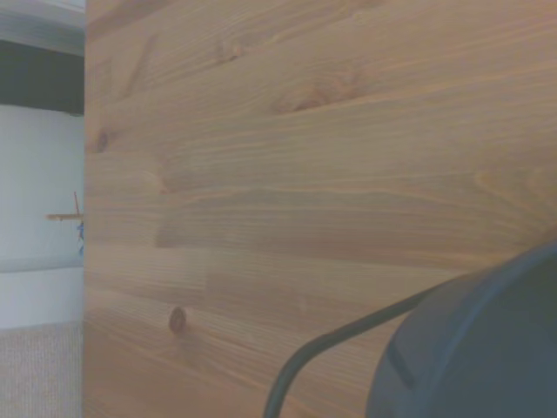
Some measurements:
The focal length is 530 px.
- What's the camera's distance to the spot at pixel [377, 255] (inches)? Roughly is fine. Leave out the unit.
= 11
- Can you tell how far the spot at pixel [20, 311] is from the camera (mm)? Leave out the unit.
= 2252
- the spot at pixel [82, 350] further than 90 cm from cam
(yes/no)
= no
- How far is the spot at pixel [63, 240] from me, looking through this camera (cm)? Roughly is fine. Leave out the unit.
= 233
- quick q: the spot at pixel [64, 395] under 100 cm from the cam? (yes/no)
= yes
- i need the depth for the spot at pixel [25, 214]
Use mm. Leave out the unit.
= 2240
